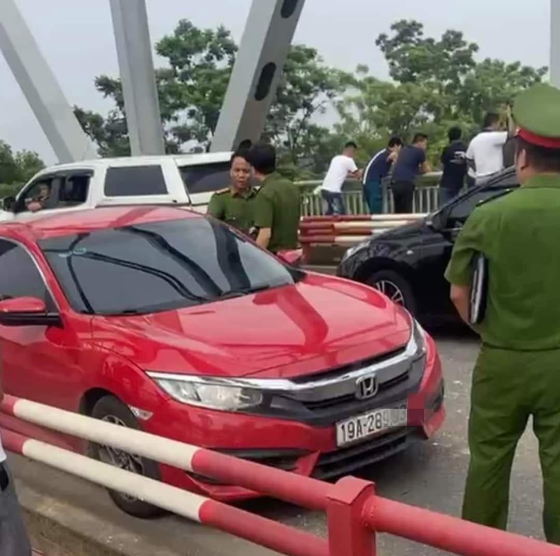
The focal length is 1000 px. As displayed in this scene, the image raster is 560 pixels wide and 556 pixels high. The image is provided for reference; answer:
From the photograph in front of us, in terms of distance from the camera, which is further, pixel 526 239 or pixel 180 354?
pixel 180 354

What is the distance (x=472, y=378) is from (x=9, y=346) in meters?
3.01

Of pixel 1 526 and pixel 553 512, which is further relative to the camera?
pixel 553 512

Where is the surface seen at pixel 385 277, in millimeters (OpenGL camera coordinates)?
(954, 2, -9055)

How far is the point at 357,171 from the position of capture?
53.9ft

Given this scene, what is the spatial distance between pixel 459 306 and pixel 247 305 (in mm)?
1999

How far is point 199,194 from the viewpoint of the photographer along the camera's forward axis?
1359cm

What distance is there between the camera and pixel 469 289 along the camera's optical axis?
365 centimetres

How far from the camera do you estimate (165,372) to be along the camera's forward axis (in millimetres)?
4789

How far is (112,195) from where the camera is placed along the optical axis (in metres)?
13.9

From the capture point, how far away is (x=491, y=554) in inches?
97.9

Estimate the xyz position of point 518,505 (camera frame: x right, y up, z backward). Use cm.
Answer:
(117, -112, -491)

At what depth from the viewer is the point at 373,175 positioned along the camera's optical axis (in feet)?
50.3

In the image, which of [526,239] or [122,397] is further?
[122,397]

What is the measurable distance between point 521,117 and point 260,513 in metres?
2.50

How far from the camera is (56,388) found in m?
5.39

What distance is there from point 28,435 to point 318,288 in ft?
6.16

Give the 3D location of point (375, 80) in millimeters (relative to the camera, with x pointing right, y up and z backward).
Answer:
(4090, 8502, -42844)

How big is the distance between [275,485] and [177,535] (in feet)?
5.29

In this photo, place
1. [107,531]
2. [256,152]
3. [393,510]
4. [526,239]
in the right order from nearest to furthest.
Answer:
[393,510]
[526,239]
[107,531]
[256,152]

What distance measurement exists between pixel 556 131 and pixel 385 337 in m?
2.04

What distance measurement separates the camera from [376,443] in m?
5.01

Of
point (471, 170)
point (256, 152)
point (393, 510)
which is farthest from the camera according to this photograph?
point (471, 170)
